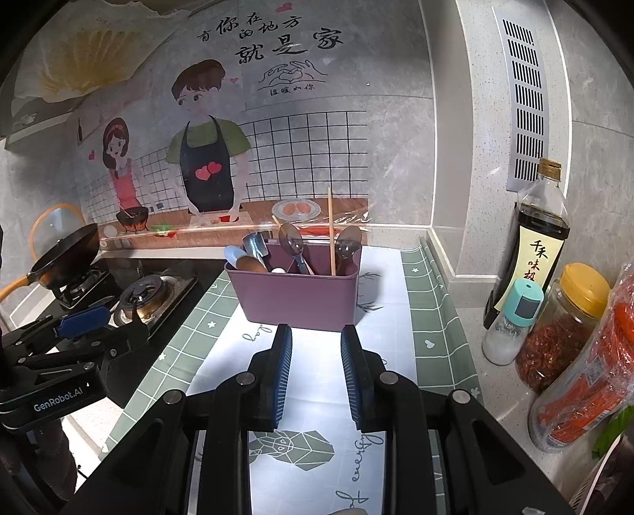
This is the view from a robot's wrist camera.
Q1. How far apart are the point at [512, 276] and the purple bin seen at [299, 297] in real space, point to point? Report lengths in mm.
A1. 301 millimeters

Q2. Tell me the distance between the camera and the point at [254, 246]. Report lengths in mm.
A2. 365 millimeters

Q3. quick q: the purple bin seen at [299, 297] under 800 millimeters from the cam? Reply YES or NO.
A3. YES

Q4. How far is the point at [182, 103] from me, looking through this camera? Report lengths in mm.
A4. 445 millimeters

Q5. The point at [402, 226] or the point at [512, 276], farther from camera?
A5. the point at [402, 226]

Q6. Which of the point at [309, 139] and the point at [264, 332] is at the greater distance from the camera?
A6. the point at [309, 139]

